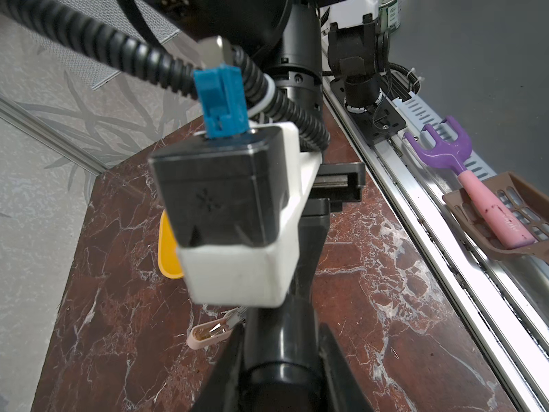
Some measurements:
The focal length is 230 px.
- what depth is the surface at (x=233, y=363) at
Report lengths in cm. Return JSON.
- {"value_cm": 7.2}
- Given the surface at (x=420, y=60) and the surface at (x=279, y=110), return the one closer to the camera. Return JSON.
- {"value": "surface at (x=279, y=110)"}
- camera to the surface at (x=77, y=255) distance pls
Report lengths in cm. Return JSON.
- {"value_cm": 60.0}
